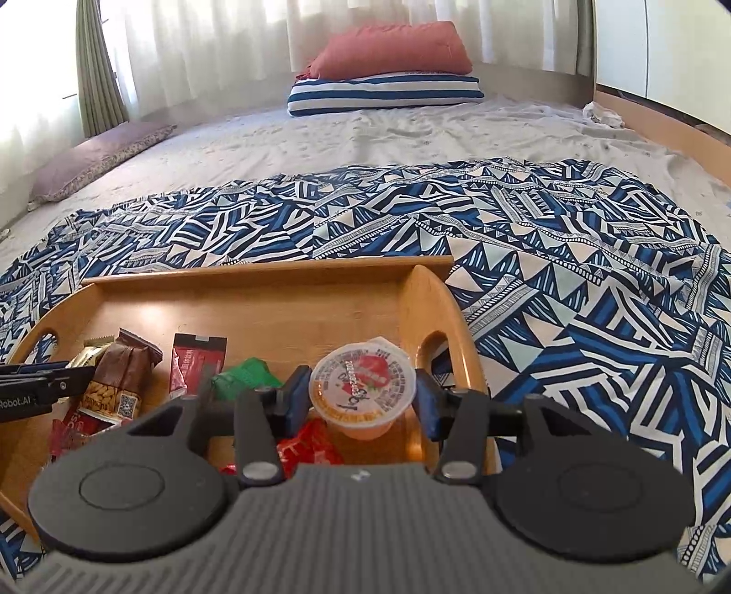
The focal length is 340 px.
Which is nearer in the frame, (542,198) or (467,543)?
(467,543)

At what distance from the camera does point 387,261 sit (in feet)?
0.834

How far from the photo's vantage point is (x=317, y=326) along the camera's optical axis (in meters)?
0.230

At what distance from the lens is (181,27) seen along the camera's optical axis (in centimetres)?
101.1

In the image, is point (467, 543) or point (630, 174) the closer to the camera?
point (467, 543)

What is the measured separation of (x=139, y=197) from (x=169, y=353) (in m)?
0.511

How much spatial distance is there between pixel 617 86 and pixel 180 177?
143.3cm

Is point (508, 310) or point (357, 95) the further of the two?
point (357, 95)

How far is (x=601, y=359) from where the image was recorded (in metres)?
0.181

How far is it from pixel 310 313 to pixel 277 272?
0.047 meters

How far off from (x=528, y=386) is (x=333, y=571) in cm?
17.7

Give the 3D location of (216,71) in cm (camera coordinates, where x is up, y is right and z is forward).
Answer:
(96.8, -64.1, 117.9)

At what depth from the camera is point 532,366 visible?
18.8 centimetres

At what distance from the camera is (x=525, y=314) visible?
0.726 ft

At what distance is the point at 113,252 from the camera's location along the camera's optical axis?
0.367m

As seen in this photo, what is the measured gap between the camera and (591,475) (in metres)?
0.046

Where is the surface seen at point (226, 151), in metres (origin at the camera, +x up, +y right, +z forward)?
(0.338, -0.326, 0.730)

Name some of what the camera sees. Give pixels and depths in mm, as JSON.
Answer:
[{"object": "blue-and-white patterned cloth", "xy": [571, 283], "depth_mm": 235}, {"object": "strawberry jelly cup", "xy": [363, 384], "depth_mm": 132}]
